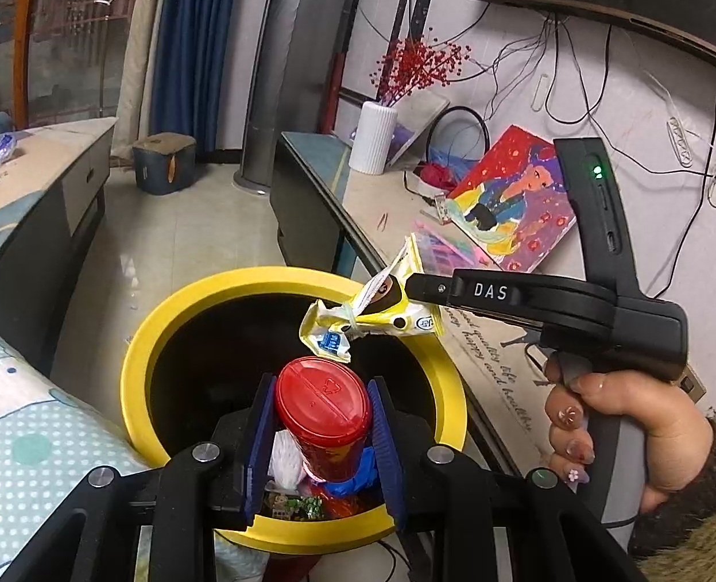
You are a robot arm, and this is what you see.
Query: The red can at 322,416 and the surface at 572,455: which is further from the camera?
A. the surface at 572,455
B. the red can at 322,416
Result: A. the surface at 572,455
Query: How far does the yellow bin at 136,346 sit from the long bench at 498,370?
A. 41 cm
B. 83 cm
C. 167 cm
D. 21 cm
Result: A. 41 cm
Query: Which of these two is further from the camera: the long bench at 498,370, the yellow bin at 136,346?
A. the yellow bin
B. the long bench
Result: B. the long bench
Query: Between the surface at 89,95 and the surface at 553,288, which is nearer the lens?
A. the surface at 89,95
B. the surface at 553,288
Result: B. the surface at 553,288
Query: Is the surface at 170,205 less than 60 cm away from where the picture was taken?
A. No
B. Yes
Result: A. No
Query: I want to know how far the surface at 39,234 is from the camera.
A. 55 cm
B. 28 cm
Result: A. 55 cm
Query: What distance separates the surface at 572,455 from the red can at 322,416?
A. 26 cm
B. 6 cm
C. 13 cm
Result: C. 13 cm
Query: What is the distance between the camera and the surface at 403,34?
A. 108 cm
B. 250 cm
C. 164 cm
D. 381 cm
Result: A. 108 cm
